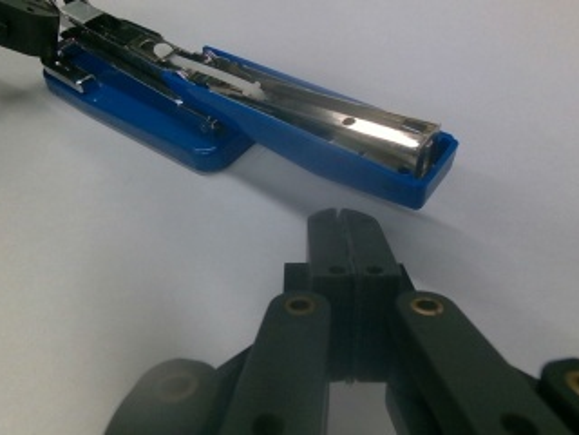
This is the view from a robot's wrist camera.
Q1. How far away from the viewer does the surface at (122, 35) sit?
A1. 18.2 cm

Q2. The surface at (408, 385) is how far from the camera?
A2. 6.5 cm

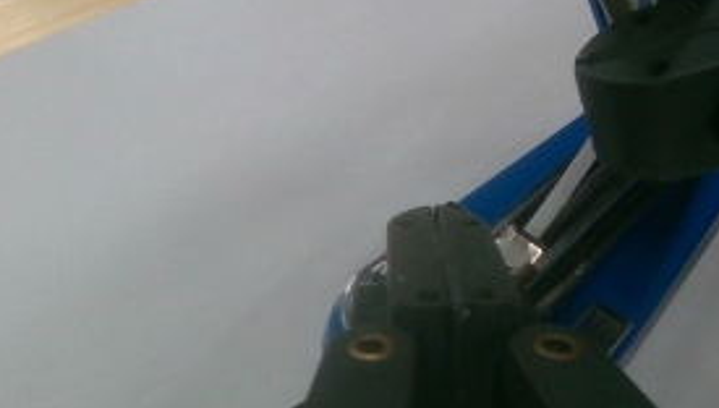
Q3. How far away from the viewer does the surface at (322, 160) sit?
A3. 18.2 cm

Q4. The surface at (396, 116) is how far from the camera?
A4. 19.5 cm

